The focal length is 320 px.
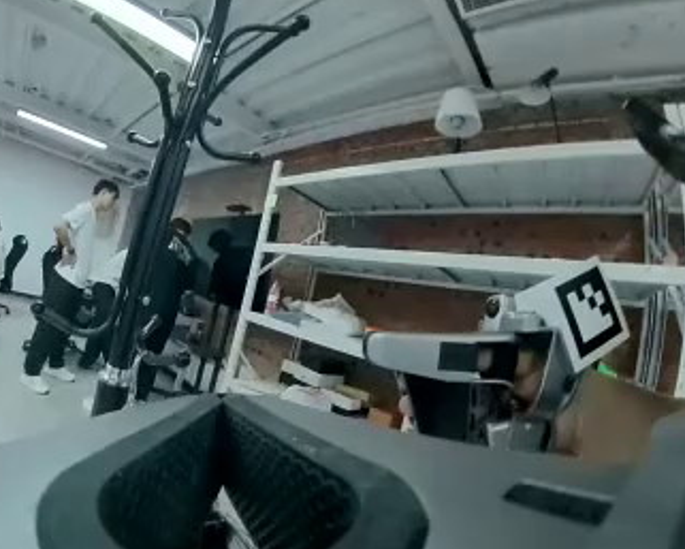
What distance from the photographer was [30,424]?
3.938ft

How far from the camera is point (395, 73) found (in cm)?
223.0

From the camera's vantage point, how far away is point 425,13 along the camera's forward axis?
1664mm

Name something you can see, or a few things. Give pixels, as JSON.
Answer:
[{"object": "rack", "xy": [165, 233]}]

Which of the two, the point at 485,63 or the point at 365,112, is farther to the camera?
the point at 365,112

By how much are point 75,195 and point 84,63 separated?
2885 mm

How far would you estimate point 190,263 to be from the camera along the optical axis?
2321mm

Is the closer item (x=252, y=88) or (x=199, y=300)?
(x=252, y=88)

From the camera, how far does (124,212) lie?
14.946 ft

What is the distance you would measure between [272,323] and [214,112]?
6.648 ft

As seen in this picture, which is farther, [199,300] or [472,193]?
[199,300]

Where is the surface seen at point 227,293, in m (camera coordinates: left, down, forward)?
(0.859, 0.160, 2.357)

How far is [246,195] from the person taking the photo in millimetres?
3097

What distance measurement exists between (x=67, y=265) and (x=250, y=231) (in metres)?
1.424

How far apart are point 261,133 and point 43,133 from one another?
11.533 feet

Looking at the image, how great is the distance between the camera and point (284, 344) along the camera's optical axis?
2.439 m

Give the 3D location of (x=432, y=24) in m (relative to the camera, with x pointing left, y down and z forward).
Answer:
(-0.661, -1.460, 1.737)

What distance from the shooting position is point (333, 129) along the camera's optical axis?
2525 mm
